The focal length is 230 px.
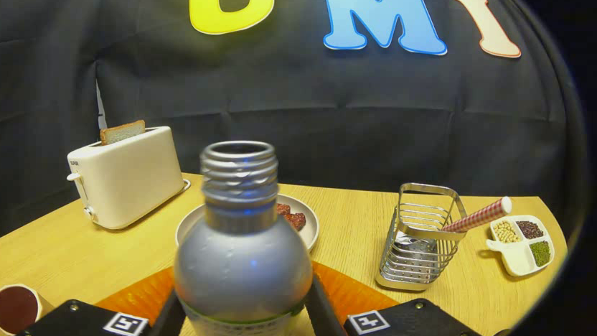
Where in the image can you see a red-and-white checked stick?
[475, 216]

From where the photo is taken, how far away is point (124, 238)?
0.296 meters

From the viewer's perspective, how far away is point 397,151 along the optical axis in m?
0.533

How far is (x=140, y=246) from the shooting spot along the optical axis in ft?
0.912

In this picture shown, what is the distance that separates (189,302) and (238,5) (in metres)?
0.708

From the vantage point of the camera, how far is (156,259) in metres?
0.253

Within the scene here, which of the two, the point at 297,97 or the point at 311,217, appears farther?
the point at 297,97

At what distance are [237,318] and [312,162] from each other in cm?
52.0

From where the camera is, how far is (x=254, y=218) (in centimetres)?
8.7

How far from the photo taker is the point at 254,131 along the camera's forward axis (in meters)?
0.593

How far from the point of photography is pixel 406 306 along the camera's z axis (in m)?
0.081

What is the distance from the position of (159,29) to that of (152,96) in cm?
27.5

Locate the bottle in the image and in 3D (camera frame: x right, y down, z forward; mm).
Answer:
[240, 262], at (-21, 42, 82)

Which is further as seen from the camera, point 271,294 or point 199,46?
point 199,46

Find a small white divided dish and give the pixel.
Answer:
[522, 245]

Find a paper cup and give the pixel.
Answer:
(15,308)

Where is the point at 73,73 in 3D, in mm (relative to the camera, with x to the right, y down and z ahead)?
(-851, -454, 525)

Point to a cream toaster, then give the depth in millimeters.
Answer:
(127, 178), 345 millimeters

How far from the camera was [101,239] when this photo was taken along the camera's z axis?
286 mm

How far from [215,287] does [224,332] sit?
3.8cm

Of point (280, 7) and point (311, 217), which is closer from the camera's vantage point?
point (311, 217)

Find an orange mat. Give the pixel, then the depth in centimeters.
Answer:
(350, 296), 10.4 centimeters

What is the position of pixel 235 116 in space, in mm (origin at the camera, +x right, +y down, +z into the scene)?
(-163, -159, 589)
